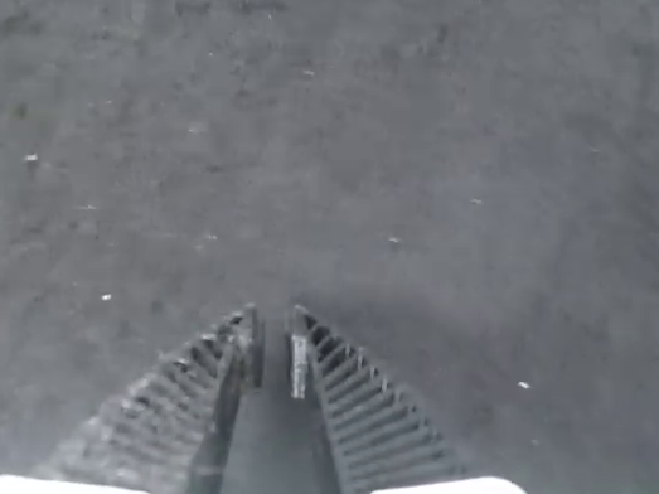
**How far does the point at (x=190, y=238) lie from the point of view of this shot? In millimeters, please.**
I'd estimate 136 mm.

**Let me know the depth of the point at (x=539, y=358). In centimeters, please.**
It's 14.5 cm away.

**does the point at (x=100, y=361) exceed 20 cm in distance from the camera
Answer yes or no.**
no

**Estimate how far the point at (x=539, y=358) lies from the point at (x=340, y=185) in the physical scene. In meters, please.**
The distance is about 0.065 m.

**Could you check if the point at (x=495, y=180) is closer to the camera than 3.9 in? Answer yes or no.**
no

